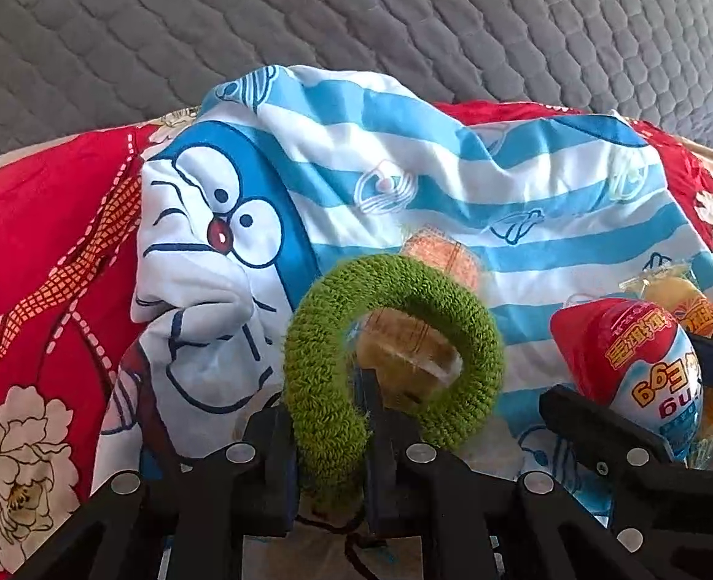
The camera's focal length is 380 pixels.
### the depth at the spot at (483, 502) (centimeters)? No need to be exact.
7 cm

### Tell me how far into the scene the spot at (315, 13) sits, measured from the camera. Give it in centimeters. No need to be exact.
32 cm

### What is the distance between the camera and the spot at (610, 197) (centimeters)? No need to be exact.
19 cm

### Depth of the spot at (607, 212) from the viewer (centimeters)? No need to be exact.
19 cm

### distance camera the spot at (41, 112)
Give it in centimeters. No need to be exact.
30 cm

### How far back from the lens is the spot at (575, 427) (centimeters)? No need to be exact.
10 cm

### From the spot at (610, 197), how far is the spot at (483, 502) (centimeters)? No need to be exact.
20 cm

